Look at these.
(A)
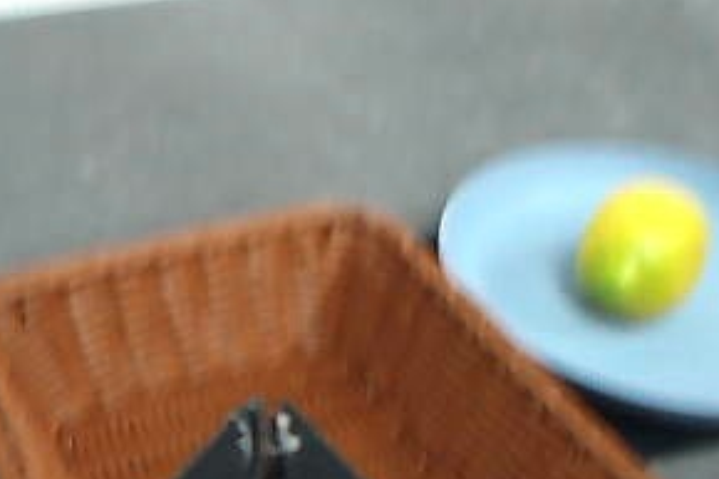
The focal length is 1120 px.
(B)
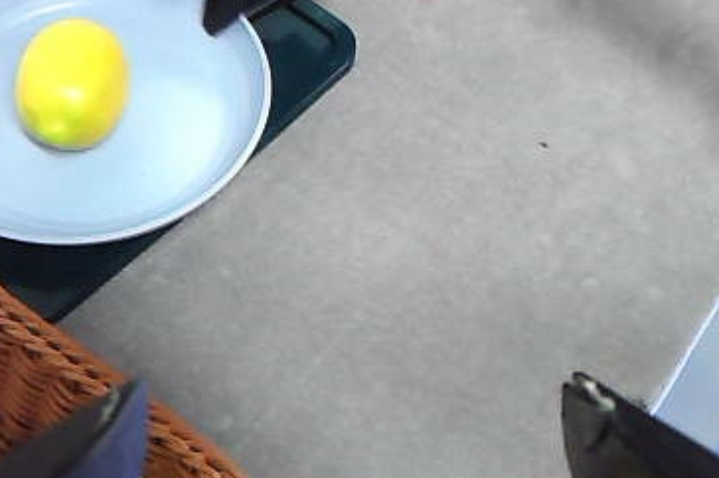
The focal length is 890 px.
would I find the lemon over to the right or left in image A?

right

